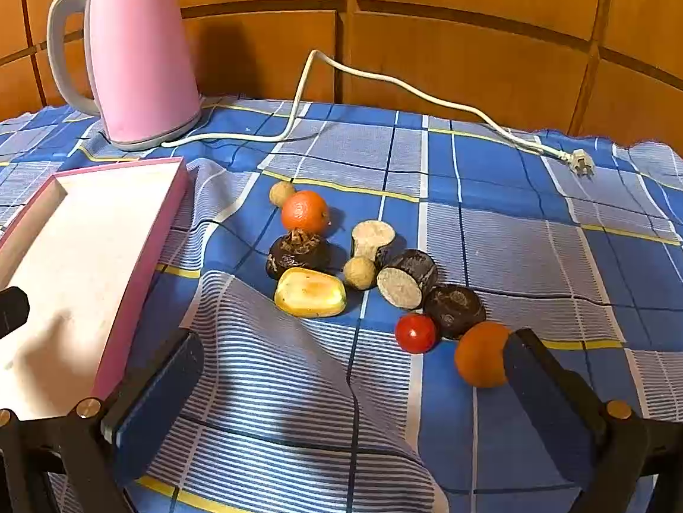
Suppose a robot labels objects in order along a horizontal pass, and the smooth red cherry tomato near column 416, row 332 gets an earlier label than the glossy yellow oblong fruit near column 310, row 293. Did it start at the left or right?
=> right
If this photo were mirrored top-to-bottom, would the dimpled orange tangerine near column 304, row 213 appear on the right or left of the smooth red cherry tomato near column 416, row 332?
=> left
